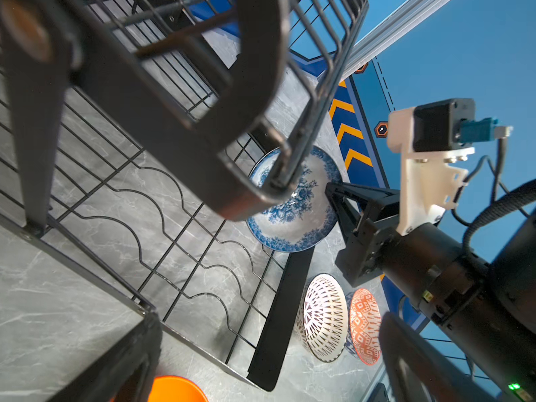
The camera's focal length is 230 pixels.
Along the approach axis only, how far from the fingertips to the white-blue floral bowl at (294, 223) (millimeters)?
186 millimeters.
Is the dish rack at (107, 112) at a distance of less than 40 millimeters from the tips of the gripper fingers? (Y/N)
N
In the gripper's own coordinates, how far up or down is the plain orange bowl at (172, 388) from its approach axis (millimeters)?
For the arm to point straight at the plain orange bowl at (172, 388), its up/down shift in the gripper's own frame is 145 millimeters down.
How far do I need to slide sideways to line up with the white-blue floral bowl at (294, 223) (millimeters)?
Maybe 32 millimeters right.
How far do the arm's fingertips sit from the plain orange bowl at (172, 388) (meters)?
The plain orange bowl at (172, 388) is 0.18 meters away.
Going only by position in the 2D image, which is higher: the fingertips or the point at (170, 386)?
In the 2D image, the fingertips appear higher than the point at (170, 386).
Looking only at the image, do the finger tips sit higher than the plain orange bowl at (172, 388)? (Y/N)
Y.
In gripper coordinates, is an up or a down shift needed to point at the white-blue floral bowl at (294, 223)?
In gripper coordinates, pointing straight at the white-blue floral bowl at (294, 223) requires the gripper to move down.
